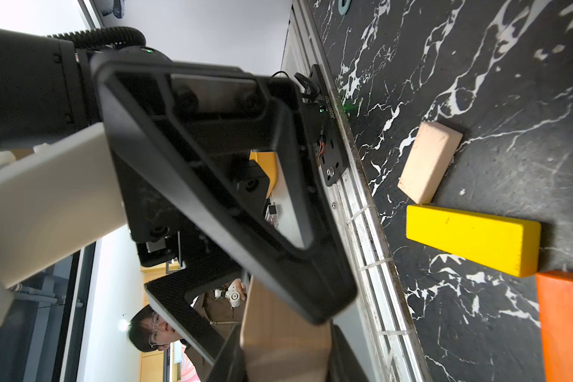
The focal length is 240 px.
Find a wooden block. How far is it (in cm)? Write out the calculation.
Location: (498, 241)
Opposite edges: (469, 259), (476, 212)
Size in pixels = √((476 − 469)² + (259 − 212)²) = 48 px
True size ≈ 3.1 cm
Distance = focal length × true size ÷ size in pixels = 240 × 3.1 ÷ 48 = 15.5 cm
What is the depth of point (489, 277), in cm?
16.9
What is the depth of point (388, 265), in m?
0.28
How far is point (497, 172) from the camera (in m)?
0.16
